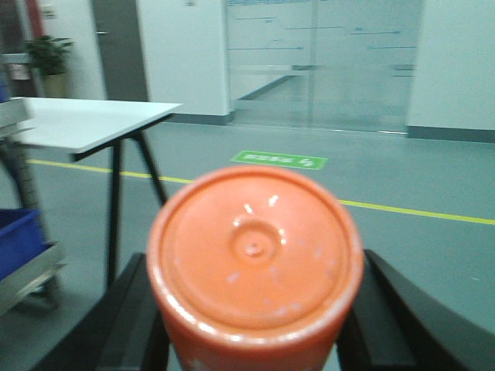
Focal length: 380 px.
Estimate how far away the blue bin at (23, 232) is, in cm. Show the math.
Physical size: about 18.4 cm
Opposite edges: (23, 209), (23, 264)
Size in pixels = 264 - 209 = 55 px
Depth = focal length * physical size / size in pixels = 380 * 18.4 / 55 = 127.1 cm
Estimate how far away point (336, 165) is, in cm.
284.9
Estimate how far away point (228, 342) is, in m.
0.07
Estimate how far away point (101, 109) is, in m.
1.54
